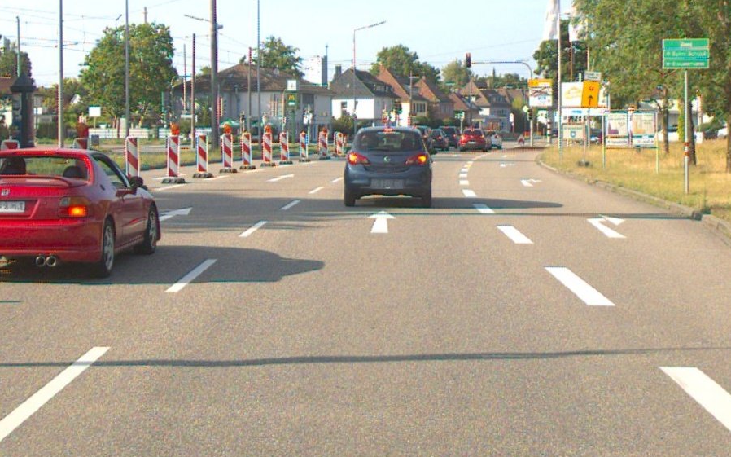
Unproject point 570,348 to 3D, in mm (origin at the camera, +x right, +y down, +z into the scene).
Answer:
(1448, 805, 9353)

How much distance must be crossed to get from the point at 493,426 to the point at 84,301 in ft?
17.8

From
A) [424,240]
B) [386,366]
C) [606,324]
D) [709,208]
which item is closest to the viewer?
[386,366]

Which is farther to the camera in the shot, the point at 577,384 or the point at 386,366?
the point at 386,366

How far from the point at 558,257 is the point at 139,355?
7.56 metres

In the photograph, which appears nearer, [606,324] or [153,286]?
[606,324]

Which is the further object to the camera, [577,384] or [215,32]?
[215,32]

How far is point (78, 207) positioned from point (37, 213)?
1.31 ft

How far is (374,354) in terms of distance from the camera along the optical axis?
351 inches

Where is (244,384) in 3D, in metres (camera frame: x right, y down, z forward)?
(-0.72, 0.88, 7.92)

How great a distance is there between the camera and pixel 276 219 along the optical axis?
2098 centimetres

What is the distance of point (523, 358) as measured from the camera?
875 centimetres

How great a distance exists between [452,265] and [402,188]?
31.9 feet

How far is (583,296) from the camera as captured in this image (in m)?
12.1

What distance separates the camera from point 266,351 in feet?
29.6

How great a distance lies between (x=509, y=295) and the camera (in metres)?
12.1

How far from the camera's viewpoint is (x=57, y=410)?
7108 mm

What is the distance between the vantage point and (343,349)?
29.9 feet

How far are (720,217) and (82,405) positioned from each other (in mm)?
15621

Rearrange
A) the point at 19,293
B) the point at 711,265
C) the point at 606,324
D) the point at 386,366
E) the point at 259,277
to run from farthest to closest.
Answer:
the point at 711,265, the point at 259,277, the point at 19,293, the point at 606,324, the point at 386,366

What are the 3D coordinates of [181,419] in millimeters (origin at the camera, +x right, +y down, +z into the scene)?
(-963, 951, 6992)

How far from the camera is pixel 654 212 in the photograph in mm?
23697

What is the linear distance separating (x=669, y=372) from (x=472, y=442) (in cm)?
241
